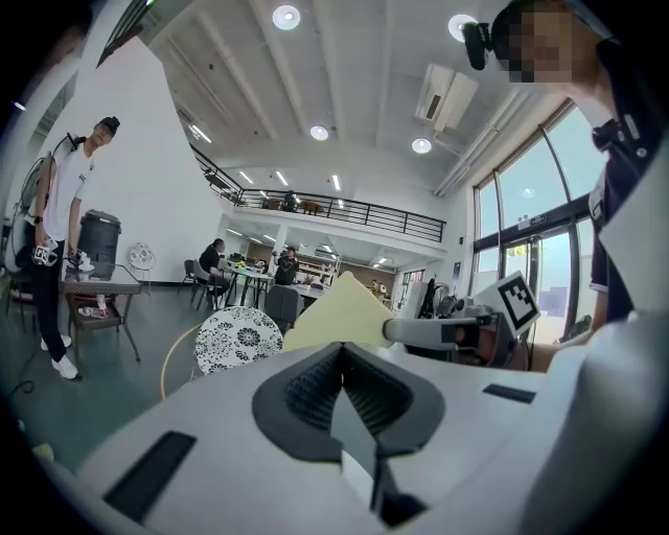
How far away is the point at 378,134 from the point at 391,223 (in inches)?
108.48

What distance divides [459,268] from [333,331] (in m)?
4.608

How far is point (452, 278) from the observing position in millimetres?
3726

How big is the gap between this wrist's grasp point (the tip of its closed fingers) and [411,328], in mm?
86

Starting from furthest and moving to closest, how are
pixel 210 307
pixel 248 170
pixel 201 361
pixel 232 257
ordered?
pixel 232 257 > pixel 248 170 > pixel 210 307 > pixel 201 361

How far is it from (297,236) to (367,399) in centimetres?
560.3

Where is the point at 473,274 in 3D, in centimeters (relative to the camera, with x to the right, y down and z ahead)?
(346.2, 17.8, 329.2)

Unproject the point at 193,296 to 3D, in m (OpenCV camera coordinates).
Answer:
(-2.604, 0.528, 2.272)

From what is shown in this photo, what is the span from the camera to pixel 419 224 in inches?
179.69

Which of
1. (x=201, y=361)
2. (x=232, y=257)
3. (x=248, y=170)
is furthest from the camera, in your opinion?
(x=232, y=257)

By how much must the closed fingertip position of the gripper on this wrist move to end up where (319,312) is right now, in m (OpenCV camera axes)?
(-0.029, 0.001, 0.074)

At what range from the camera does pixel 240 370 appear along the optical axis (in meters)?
0.067

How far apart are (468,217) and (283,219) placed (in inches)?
213.38

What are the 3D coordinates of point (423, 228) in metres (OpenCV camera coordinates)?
(2.730, -1.230, 4.528)

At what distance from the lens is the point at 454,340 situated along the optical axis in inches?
5.27

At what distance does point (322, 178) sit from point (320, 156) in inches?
29.38

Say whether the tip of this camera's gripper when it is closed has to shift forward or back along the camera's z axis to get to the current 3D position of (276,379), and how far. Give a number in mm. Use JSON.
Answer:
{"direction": "back", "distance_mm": 47}

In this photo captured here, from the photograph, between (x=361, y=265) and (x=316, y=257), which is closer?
(x=316, y=257)

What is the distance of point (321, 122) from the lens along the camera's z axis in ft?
12.459

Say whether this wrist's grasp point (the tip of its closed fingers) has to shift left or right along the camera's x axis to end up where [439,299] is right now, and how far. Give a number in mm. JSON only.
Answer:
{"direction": "right", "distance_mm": 2489}

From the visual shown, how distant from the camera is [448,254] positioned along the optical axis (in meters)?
4.064

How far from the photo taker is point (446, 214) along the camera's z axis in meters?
4.423

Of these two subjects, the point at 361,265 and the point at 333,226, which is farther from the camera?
the point at 361,265

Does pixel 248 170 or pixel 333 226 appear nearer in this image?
pixel 333 226

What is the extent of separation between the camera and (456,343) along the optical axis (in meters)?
0.133

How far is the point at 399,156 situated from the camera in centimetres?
432.0

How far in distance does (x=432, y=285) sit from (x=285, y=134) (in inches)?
257.56
